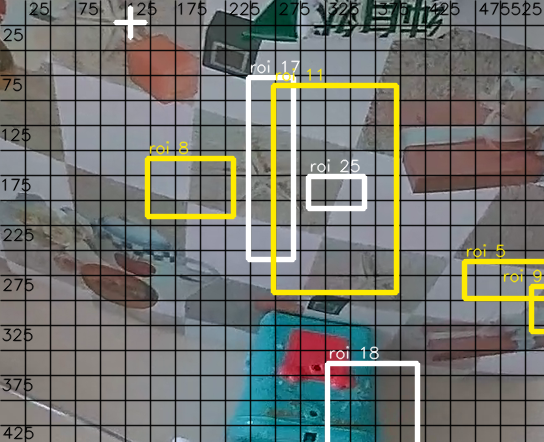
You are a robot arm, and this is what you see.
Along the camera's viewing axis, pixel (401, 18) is 0.111m out.
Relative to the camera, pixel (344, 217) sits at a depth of 0.240m.
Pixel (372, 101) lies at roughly 0.187m from the camera.
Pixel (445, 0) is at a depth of 0.109m.
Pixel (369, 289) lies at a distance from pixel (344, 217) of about 0.064m.
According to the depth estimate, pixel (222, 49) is 0.181m from the camera.
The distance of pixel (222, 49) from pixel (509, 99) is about 0.109m.
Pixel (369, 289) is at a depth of 0.285m.
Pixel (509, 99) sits 0.175m from the camera.
